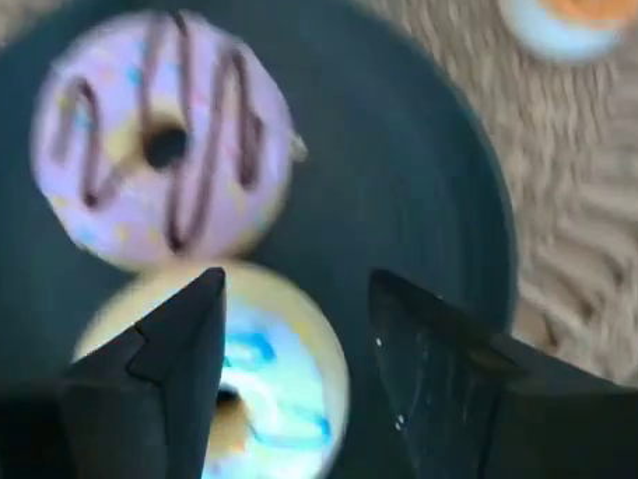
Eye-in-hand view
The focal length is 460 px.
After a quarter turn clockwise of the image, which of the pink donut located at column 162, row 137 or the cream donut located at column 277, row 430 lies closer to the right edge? The pink donut
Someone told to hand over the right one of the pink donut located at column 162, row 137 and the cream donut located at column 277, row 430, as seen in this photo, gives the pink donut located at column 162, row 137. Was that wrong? Yes
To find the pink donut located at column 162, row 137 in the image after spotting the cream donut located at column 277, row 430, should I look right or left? Left
